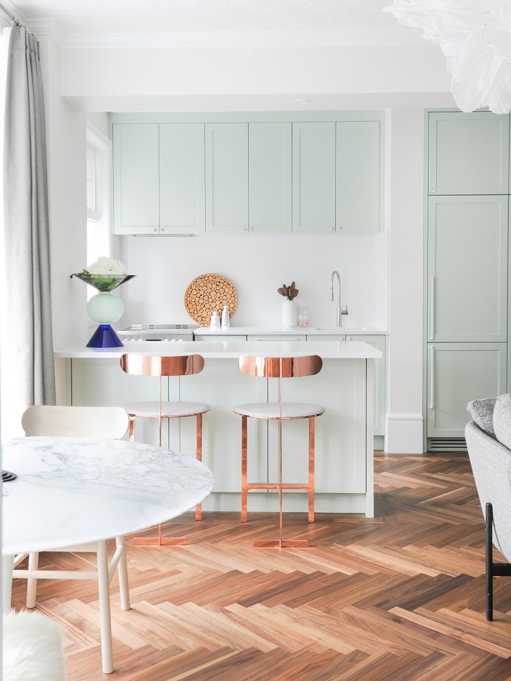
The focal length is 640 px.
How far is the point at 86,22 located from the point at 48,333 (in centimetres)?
172

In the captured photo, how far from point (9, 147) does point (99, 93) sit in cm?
84

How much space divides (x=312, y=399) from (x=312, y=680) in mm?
1736

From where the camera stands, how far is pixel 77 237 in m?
3.93

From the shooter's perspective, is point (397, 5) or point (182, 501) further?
point (397, 5)

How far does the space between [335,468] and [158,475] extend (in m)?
2.16

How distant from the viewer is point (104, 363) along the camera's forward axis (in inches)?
143

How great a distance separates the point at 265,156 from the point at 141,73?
1.84 m

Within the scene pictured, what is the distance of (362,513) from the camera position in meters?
3.61

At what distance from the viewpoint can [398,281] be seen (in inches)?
195

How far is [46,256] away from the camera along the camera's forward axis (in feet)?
10.7

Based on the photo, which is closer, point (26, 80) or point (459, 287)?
point (26, 80)

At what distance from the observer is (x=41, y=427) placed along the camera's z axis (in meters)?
2.35

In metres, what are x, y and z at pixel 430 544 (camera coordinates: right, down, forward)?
(0.86, 1.00, 3.13)

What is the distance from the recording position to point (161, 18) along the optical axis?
3434 millimetres

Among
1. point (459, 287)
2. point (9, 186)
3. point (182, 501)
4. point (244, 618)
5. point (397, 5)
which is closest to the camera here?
point (182, 501)

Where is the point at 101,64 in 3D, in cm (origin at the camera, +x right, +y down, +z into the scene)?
(-89, -159, 366)

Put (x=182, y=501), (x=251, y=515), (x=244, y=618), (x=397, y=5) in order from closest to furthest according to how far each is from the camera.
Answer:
(x=182, y=501) → (x=397, y=5) → (x=244, y=618) → (x=251, y=515)

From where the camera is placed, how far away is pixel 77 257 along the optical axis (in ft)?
12.9

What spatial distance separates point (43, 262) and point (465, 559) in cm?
250

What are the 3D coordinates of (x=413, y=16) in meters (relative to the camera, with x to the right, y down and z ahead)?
(0.49, -1.00, 1.96)

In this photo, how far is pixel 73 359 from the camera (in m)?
3.63
